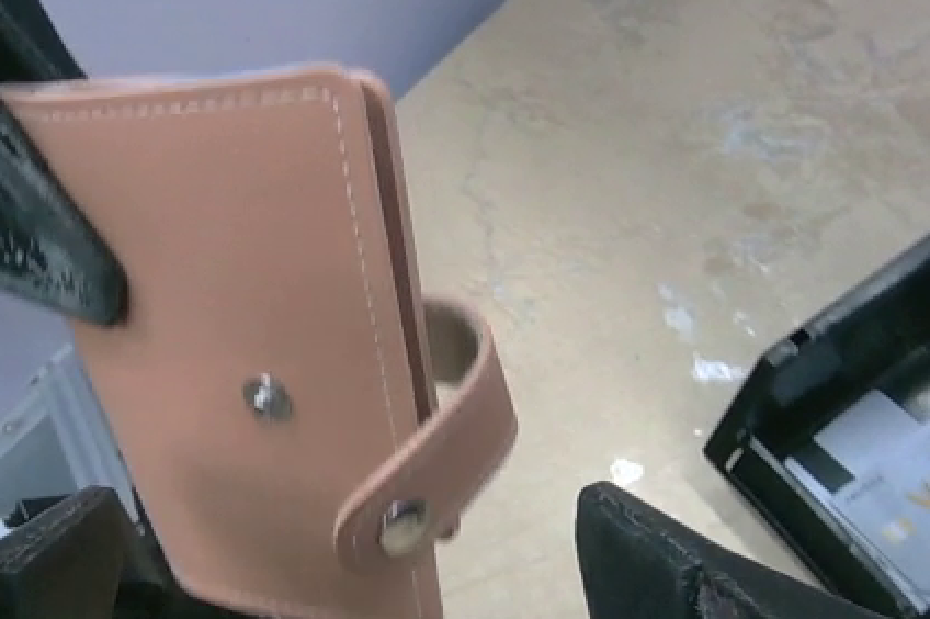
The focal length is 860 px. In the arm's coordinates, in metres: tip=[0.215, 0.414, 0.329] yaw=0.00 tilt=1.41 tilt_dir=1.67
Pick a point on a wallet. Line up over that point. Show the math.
Wallet: pixel (310, 415)
Where the gripper would land: (345, 498)
Error right in the image: about 0.002 m
Error up in the image: about 0.009 m
Image right, in the arm's axes = (cos(yaw), sin(yaw)) = (cos(0.00), sin(0.00)) = (1.000, 0.000)
Image up, in the arm's axes = (-sin(yaw), cos(yaw)) = (0.000, 1.000)
Move = error right * image right + error up * image up = 0.002 * (1.000, 0.000) + 0.009 * (0.000, 1.000) = (0.002, 0.009) m
Goal = tip + move = (0.215, 0.414) + (0.002, 0.009) = (0.217, 0.423) m
Length of the move = sqrt(0.002^2 + 0.009^2) = 0.009 m
Lined up before the move (within 0.02 m)? 0.009 < 0.02, so yes
